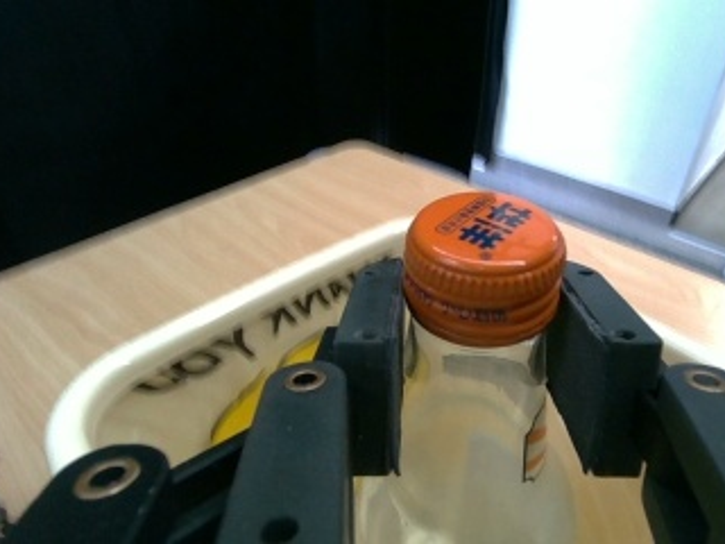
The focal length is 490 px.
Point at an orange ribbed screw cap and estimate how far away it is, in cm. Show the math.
Pixel: (483, 255)
Opposite edges: (406, 269), (563, 269)
Size in the image = 563 - 406 = 157 px
Real size ≈ 2.6 cm
Depth = focal length · real size / size in the image = 490 · 2.6 / 157 = 8.1 cm
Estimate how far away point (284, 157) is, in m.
1.456
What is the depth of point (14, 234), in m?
1.007
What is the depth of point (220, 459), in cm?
6.4
